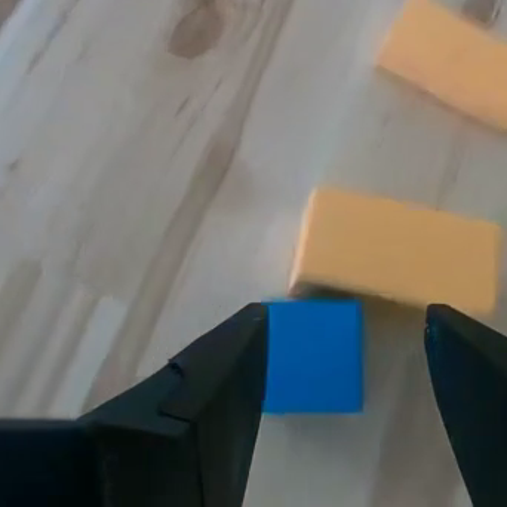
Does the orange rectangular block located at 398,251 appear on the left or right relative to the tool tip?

right

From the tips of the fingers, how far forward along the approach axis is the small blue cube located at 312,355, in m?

0.017 m

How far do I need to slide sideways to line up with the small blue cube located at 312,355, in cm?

left by 1.0 cm

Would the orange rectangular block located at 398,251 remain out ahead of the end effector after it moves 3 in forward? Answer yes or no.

no

